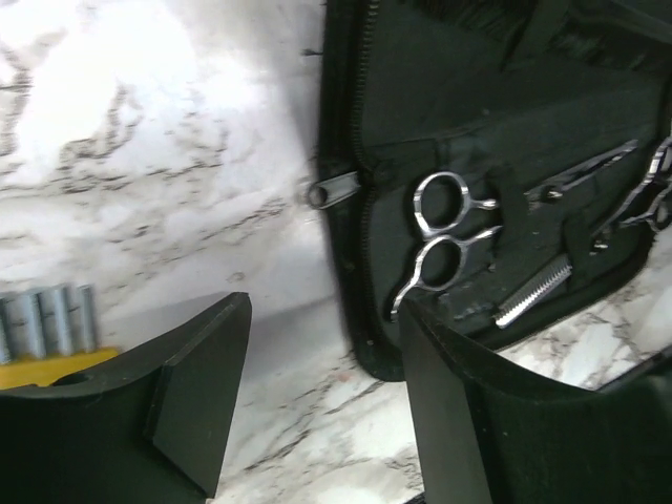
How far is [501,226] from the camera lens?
0.190 metres

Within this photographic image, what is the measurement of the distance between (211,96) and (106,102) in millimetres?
31

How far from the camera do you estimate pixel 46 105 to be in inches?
4.55

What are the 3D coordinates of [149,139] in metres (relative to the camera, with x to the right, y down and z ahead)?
(-0.060, -0.037, 0.129)

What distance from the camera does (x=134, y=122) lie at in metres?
0.126

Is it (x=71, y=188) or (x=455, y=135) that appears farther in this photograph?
(x=455, y=135)

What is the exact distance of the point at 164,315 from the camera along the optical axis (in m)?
0.143

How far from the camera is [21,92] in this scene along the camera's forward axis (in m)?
0.113

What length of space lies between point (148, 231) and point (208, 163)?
0.030 metres

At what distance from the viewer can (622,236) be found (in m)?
0.234

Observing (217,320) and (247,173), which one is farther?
(247,173)

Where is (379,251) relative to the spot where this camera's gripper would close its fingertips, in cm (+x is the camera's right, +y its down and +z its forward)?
(2.3, -2.1, 1.7)

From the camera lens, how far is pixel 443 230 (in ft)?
0.566

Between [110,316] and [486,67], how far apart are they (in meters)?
0.167

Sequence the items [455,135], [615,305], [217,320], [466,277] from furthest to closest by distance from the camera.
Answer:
[615,305], [466,277], [455,135], [217,320]

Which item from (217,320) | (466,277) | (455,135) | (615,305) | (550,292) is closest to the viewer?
(217,320)

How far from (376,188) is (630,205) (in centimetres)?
16.7

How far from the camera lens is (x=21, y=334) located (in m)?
0.123

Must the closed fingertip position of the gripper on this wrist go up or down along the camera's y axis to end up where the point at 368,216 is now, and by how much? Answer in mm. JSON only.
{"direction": "up", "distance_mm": 34}

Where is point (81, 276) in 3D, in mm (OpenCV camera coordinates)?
(-82, 6, 129)

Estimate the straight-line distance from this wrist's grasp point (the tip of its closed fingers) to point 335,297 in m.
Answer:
0.022

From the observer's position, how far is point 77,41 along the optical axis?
0.378 ft

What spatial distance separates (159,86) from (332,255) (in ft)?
0.276

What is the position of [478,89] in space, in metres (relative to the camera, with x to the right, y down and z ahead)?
(0.056, -0.067, 0.164)

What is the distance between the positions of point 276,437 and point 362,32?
16.2 cm

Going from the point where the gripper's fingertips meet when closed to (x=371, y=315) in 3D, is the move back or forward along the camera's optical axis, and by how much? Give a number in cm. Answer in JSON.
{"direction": "forward", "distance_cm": 2.3}

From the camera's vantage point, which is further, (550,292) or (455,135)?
(550,292)
